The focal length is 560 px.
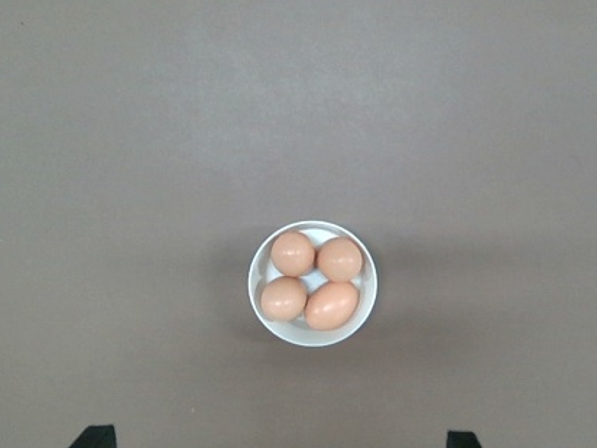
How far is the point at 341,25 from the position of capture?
0.53m

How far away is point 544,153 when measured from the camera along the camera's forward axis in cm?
53.7

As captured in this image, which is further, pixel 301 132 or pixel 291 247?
pixel 301 132

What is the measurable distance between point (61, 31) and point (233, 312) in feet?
1.05

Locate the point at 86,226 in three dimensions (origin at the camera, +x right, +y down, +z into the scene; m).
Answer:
(-0.212, 0.002, 0.567)

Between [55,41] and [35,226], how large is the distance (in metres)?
0.18

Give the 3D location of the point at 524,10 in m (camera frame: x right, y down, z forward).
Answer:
(0.214, -0.202, 0.523)

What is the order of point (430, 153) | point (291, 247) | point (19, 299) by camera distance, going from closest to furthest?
point (291, 247) < point (430, 153) < point (19, 299)

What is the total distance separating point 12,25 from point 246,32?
225mm

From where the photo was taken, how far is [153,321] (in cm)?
57.5

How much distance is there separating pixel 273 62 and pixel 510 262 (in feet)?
1.00

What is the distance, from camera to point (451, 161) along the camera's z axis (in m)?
0.54

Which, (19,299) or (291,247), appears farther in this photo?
(19,299)

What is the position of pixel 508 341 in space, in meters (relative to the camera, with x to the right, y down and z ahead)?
(0.215, 0.121, 0.561)

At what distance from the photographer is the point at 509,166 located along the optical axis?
541 mm

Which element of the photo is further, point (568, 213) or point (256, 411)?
point (256, 411)

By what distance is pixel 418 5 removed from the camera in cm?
52.7

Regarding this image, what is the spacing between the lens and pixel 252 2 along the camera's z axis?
1.754 feet

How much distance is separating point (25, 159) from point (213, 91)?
19.9 cm

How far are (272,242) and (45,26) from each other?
30.0 centimetres

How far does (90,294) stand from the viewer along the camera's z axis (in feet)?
1.89

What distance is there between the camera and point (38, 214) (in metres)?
0.57

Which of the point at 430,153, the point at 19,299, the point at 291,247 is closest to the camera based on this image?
the point at 291,247
